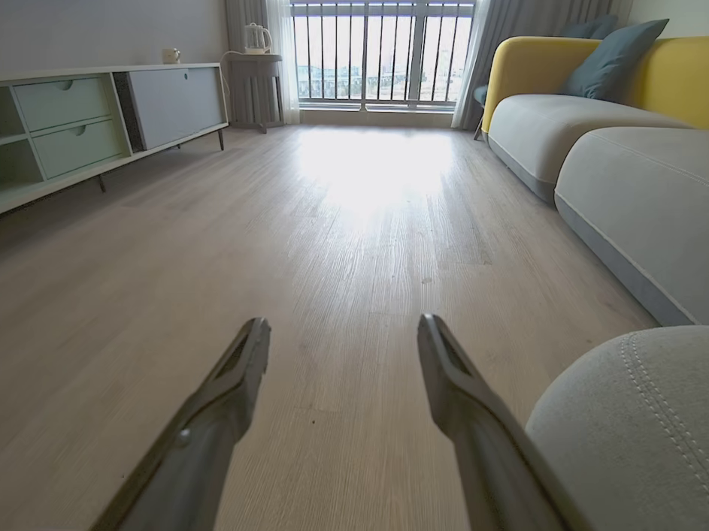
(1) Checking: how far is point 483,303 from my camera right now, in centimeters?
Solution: 92.5 centimeters.
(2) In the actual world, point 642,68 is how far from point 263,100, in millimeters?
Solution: 2382 millimeters.
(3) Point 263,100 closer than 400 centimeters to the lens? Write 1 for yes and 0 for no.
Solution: 1
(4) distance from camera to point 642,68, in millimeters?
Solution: 1675 millimeters.
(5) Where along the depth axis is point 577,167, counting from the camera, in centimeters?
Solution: 117.3 centimeters.
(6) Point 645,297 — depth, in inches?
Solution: 33.1 inches.
